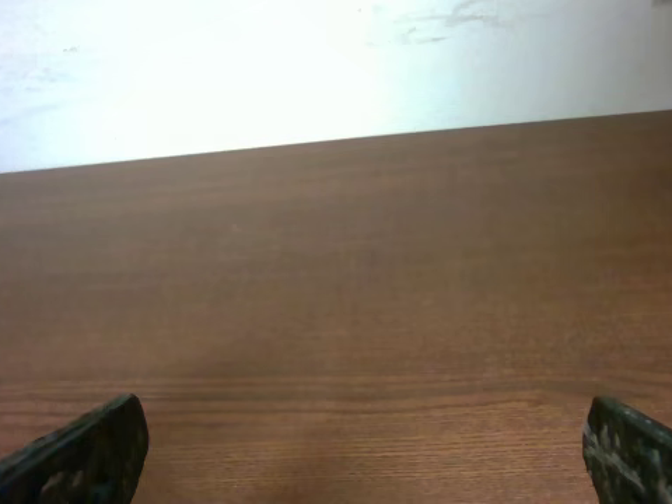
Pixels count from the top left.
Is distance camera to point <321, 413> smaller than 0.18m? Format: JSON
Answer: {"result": false}
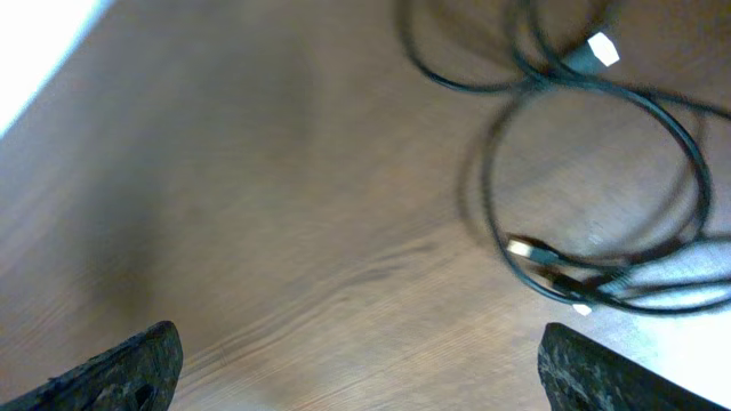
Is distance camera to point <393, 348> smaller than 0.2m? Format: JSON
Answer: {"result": false}
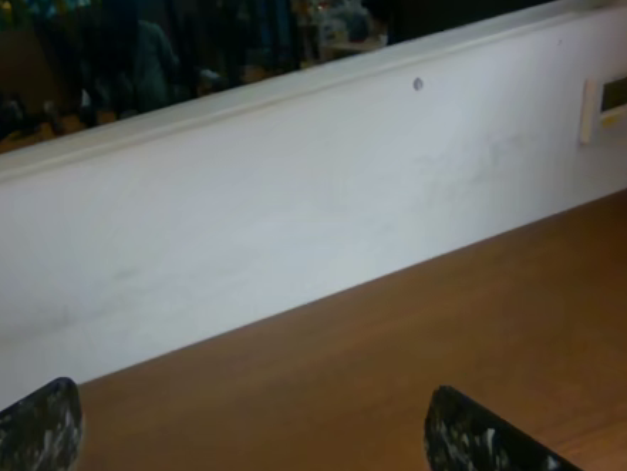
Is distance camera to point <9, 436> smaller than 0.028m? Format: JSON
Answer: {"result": false}
